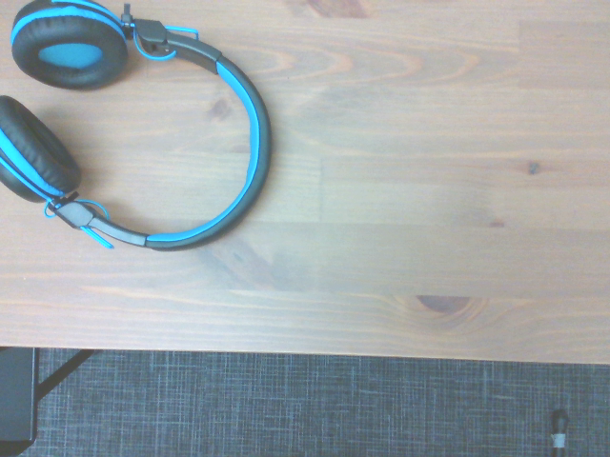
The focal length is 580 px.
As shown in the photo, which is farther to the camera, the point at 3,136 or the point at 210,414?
the point at 210,414

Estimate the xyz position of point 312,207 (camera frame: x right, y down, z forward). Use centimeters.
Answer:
(0.4, -1.1, 38.4)

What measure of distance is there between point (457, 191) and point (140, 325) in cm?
22.8

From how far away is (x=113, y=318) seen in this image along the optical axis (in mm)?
385

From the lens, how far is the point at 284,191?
384 mm

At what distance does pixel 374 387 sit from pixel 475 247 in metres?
0.784

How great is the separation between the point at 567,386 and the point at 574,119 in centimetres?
86.7

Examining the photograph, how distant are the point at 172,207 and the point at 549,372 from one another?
94.1 cm

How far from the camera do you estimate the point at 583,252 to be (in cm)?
37.9

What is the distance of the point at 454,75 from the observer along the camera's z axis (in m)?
0.385

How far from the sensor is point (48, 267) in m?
0.387

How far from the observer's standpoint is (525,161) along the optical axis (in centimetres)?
38.2

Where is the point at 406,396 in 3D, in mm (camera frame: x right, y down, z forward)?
(190, 330, 1103)

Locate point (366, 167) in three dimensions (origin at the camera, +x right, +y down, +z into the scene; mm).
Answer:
(40, -37, 384)

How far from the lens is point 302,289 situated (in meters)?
0.382

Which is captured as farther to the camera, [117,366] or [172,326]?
[117,366]

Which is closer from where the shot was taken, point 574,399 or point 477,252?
point 477,252

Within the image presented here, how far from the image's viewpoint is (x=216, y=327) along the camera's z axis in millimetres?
383

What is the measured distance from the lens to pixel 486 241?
1.247ft

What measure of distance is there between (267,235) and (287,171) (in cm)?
4.5

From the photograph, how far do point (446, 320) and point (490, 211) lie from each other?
7.7cm
